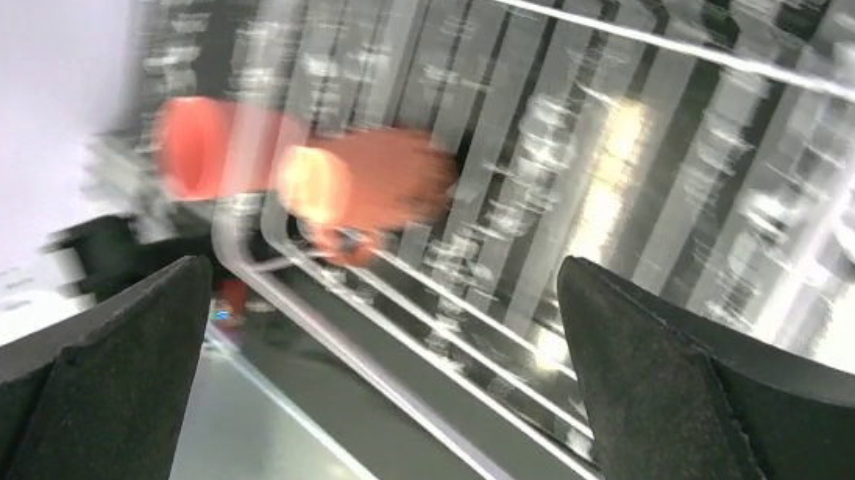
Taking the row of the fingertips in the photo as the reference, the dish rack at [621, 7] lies above it.
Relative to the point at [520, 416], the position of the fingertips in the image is higher.
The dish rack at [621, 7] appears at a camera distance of 35 cm.
